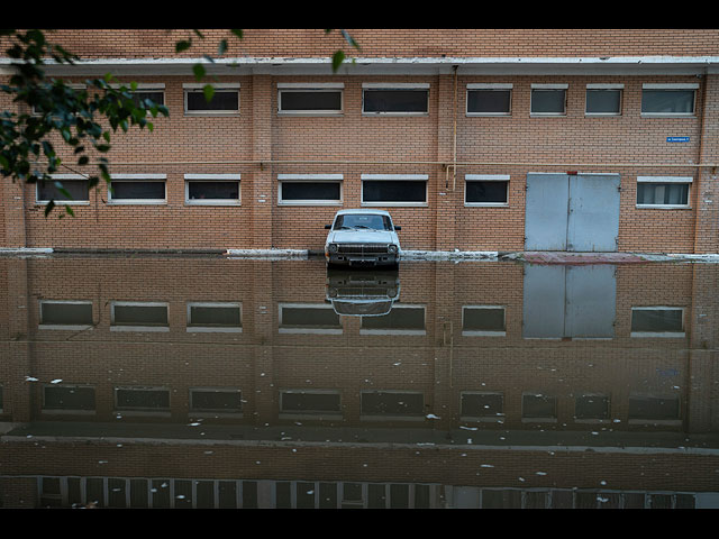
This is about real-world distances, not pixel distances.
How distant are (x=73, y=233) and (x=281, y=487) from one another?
727 inches

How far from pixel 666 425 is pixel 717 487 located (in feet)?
4.25

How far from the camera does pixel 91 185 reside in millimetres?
3537

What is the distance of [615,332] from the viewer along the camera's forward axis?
366 inches

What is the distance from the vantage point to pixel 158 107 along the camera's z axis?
137 inches

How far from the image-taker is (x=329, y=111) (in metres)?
20.2

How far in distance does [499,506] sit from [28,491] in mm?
2934

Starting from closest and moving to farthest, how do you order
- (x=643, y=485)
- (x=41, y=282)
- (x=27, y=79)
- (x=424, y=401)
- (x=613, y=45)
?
(x=27, y=79) → (x=643, y=485) → (x=424, y=401) → (x=41, y=282) → (x=613, y=45)

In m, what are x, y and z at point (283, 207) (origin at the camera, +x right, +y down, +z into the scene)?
(-2.29, -1.89, 20.41)

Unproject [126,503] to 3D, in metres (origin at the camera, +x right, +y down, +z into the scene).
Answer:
(-1.42, 1.43, 4.11)

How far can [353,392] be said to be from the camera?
6.42 meters

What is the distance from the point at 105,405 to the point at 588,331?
21.0 feet

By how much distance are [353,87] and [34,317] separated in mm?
12701

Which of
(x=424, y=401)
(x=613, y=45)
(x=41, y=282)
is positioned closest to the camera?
(x=424, y=401)

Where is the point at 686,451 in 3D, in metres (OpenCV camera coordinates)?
(2.43, 1.35, 5.00)

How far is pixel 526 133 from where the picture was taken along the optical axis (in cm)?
1995

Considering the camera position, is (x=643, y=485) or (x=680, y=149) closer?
(x=643, y=485)

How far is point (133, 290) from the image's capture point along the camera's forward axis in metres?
12.6

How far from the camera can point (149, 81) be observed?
20375 mm

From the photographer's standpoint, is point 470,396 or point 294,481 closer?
point 294,481

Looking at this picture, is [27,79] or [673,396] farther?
[673,396]

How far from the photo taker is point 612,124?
19.9m

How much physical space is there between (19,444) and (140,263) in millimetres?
12829
